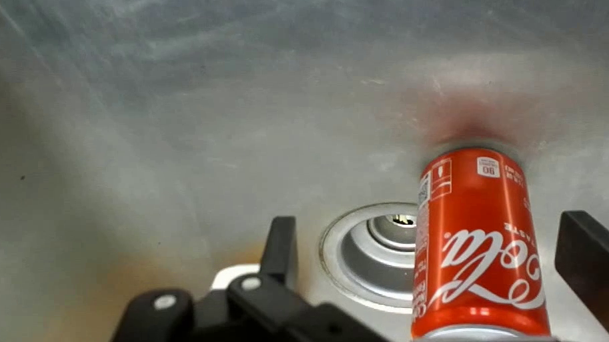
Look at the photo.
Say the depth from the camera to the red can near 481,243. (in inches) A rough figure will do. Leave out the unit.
8
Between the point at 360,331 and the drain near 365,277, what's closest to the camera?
point at 360,331
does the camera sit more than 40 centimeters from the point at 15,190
Nope
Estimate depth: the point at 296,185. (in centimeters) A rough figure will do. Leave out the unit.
29
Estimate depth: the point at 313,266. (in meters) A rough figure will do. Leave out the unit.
0.35
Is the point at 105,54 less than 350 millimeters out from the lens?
Yep
